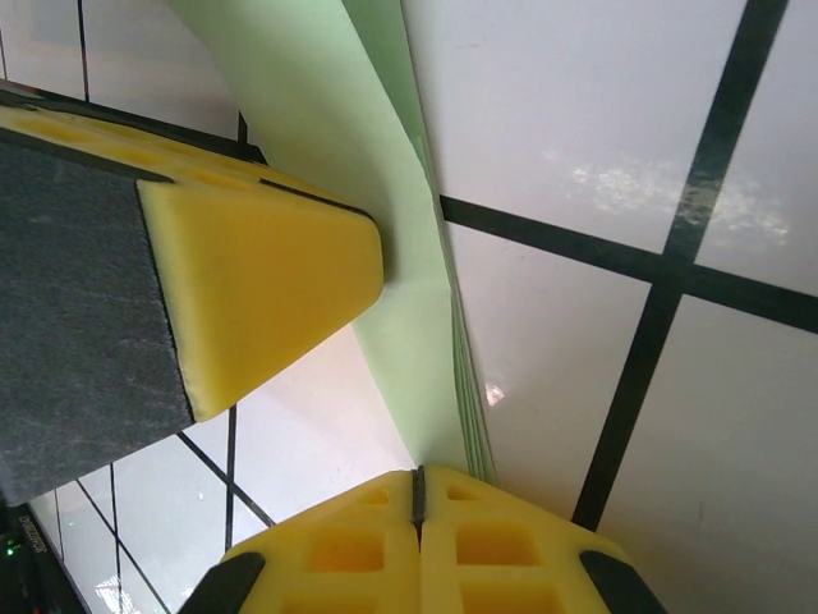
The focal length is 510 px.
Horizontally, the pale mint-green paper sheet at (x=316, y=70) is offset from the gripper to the left.
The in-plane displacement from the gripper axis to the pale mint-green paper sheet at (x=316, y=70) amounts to 0.8 inches left and 2.8 inches up.
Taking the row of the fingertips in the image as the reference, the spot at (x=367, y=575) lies below it.
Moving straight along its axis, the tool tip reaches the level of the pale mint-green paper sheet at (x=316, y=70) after 1.4 inches.
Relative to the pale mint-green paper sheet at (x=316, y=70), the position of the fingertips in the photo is lower.
